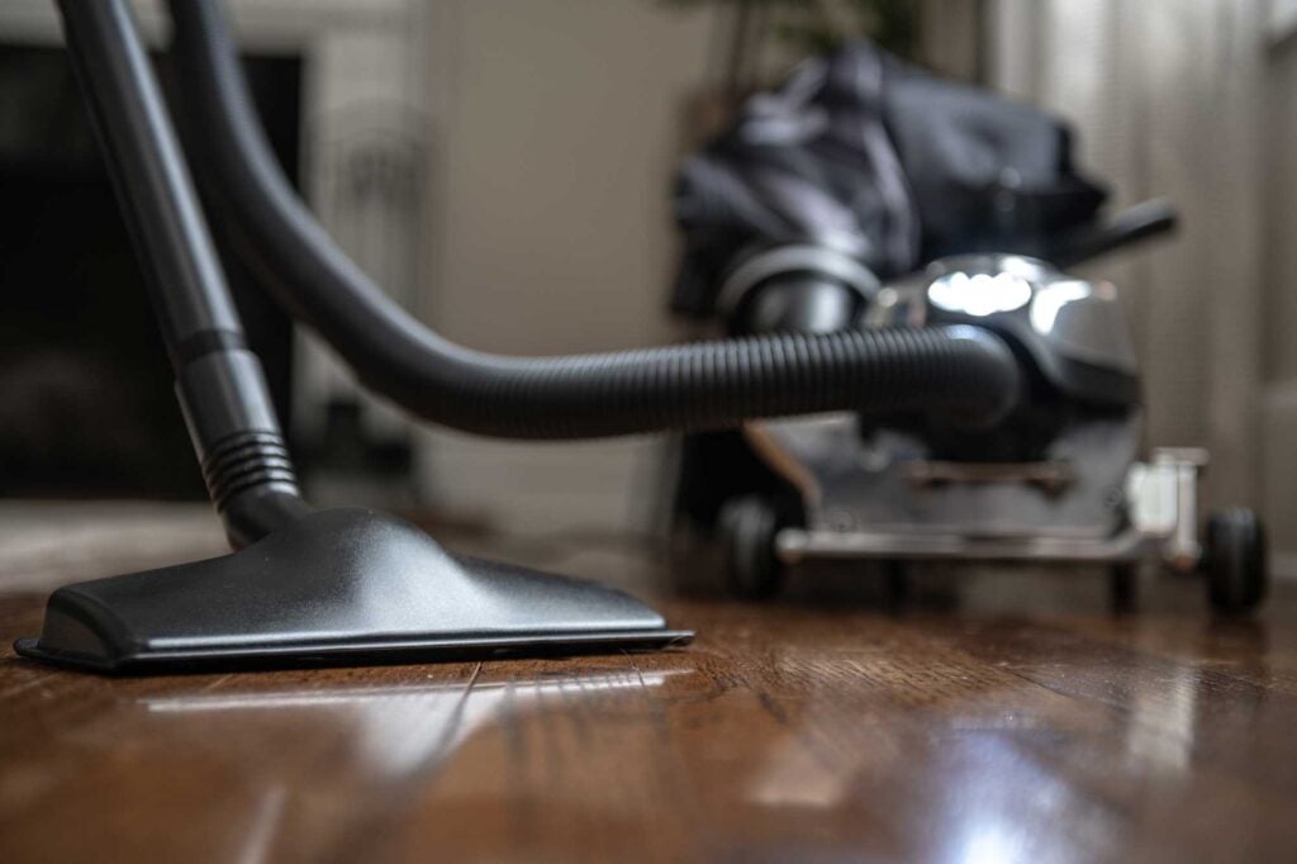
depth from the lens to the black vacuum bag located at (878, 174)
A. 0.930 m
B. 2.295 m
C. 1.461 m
C

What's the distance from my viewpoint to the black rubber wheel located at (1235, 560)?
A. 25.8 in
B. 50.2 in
B

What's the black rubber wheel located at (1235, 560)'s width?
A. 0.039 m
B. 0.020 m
A

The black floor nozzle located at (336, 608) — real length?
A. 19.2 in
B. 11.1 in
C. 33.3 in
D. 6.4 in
B

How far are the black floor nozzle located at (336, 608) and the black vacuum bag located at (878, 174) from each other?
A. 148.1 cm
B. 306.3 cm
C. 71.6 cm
C

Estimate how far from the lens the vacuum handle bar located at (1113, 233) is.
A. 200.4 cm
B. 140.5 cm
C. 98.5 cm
B

